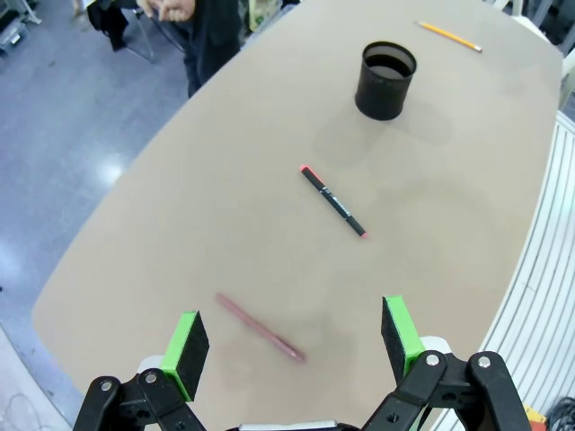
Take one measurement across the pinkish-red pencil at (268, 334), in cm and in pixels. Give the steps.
Real span ≈ 14.6 cm
Edges: (215, 295), (304, 361)
Apparent span = sqrt((304 - 215)^2 + (361 - 295)^2) = 111 px
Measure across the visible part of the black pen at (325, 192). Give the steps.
Real span ≈ 13.7 cm
Edges: (301, 166), (366, 236)
Apparent span = sqrt((366 - 301)^2 + (236 - 166)^2) = 96 px
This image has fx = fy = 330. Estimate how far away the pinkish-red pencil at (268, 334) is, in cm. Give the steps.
Distance = focal length * real span / apparent span = 330 * 14.6 / 111 = 43.4 cm
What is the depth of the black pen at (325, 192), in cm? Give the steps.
Distance = focal length * real span / apparent span = 330 * 13.7 / 96 = 47.1 cm
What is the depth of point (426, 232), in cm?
43.7
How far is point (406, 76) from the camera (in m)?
0.449
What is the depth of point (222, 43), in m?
1.011
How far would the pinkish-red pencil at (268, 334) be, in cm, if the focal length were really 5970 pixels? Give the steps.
Distance = focal length * real span / apparent span = 5970 * 14.6 / 111 = 785.2 cm
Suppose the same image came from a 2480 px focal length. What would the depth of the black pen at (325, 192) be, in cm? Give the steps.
Distance = focal length * real span / apparent span = 2480 * 13.7 / 96 = 353.9 cm
